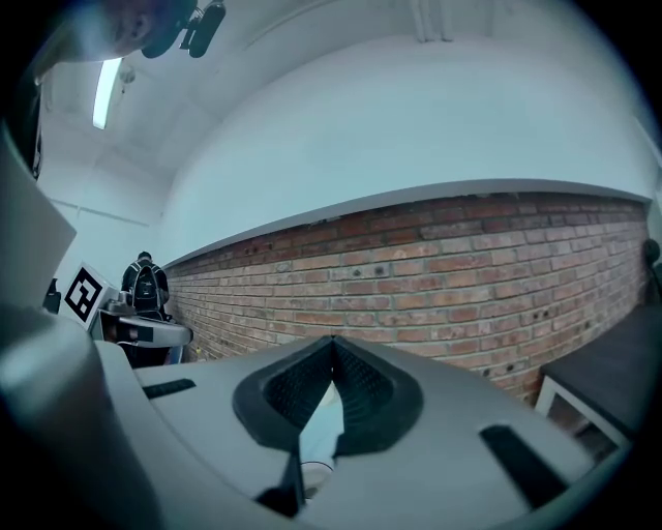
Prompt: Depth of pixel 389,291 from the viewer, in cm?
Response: 52.0cm.

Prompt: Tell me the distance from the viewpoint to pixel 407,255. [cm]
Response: 51.0cm.

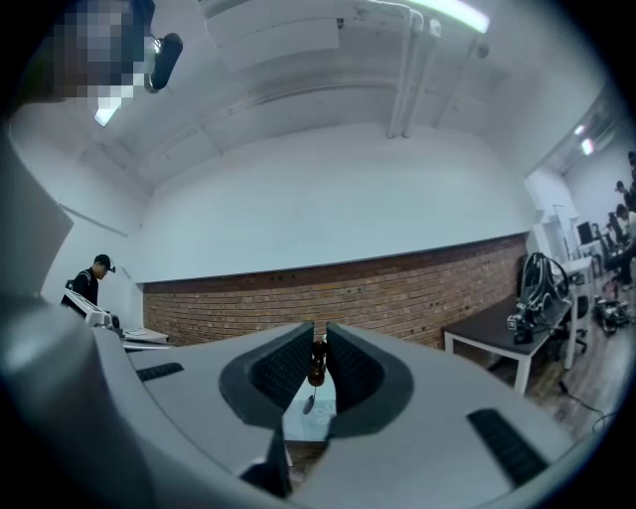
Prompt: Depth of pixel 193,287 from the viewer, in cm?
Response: 132.2cm.

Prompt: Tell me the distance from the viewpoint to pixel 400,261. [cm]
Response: 114.5cm.

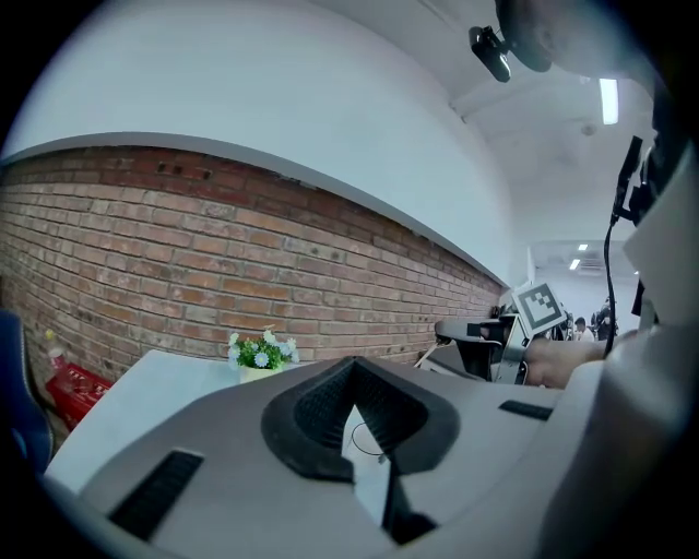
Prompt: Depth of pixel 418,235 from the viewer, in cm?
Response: 85.5cm.

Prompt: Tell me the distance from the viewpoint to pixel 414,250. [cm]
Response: 84.2cm.

